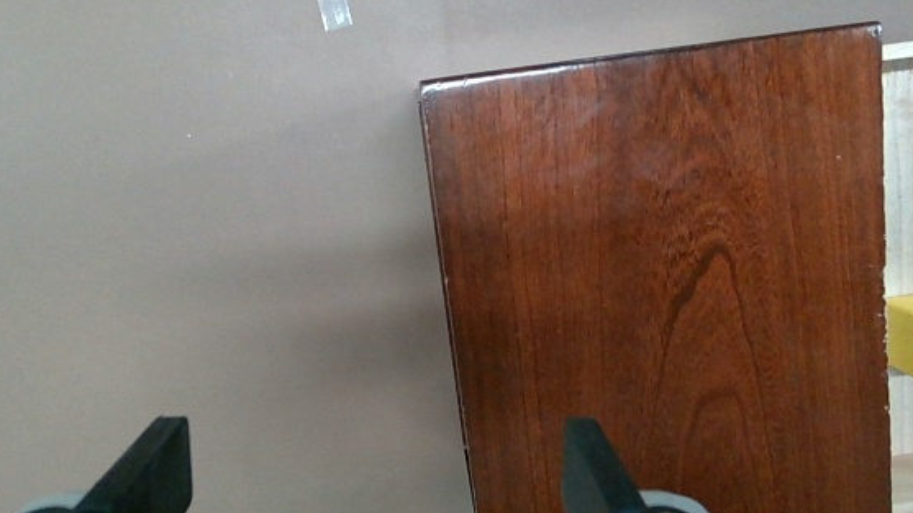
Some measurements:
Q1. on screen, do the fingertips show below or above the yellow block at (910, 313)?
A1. The fingertips appear below the yellow block at (910, 313) in the 2D image.

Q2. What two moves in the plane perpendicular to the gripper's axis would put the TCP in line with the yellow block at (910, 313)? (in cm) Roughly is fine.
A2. Go 35 centimetres to the right and 4 centimetres down.

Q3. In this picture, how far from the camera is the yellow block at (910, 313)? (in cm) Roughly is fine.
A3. 43 centimetres.

